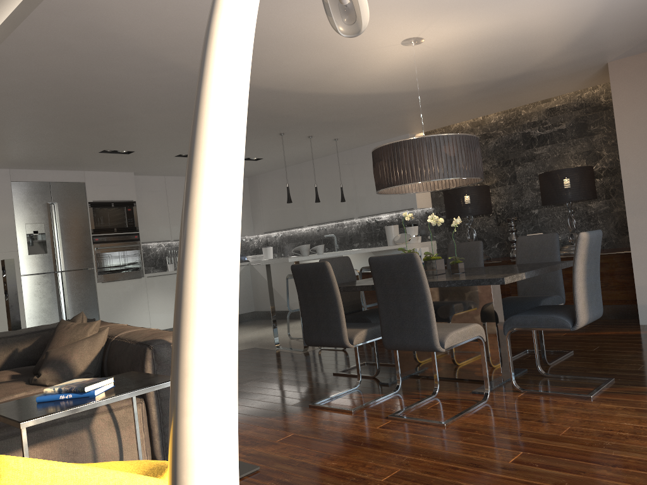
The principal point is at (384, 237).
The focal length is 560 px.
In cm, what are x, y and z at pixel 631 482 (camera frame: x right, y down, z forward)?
(95, 95, 215)

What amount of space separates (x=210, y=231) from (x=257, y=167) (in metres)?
8.85

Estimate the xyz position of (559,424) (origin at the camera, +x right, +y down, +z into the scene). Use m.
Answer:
(0.90, 0.97, 2.86)

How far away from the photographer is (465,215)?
681 cm

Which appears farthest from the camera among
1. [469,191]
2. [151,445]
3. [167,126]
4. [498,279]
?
[469,191]

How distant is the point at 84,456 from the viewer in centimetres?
260

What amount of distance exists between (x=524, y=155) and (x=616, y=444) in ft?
15.9

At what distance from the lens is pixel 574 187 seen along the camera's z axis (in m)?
5.96

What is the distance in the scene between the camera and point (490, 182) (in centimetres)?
723

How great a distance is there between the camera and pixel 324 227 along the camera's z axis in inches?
364

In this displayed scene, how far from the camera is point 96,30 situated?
11.0 ft

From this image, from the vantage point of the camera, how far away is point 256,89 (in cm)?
487

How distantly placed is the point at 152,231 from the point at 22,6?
576cm

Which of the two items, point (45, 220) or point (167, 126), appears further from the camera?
point (45, 220)

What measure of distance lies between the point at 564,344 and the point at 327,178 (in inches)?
195

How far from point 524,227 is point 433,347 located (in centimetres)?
424

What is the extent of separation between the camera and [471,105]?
636cm

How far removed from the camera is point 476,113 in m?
6.86

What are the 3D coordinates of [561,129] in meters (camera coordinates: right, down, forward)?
(2.10, -1.28, 6.58)

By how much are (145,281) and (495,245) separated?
5035 millimetres

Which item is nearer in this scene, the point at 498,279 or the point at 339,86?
the point at 498,279

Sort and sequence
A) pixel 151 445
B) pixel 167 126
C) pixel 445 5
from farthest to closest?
pixel 167 126, pixel 445 5, pixel 151 445

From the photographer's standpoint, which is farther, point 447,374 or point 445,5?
point 447,374
